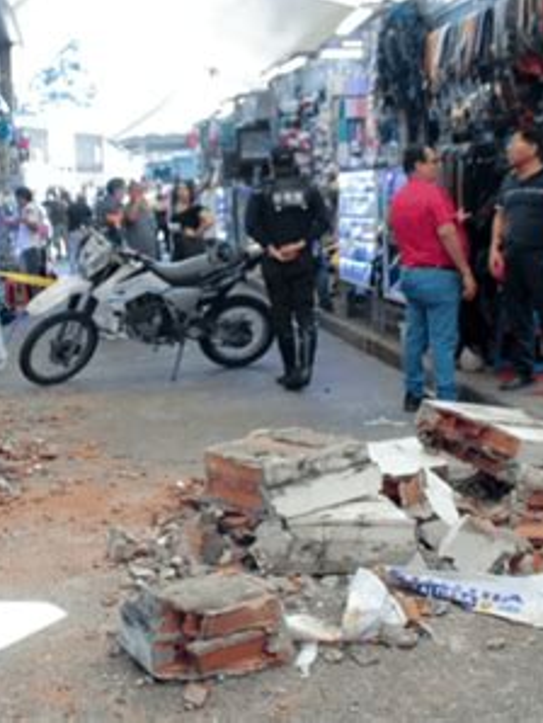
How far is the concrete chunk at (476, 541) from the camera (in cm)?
480.5
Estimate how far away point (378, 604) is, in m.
4.270
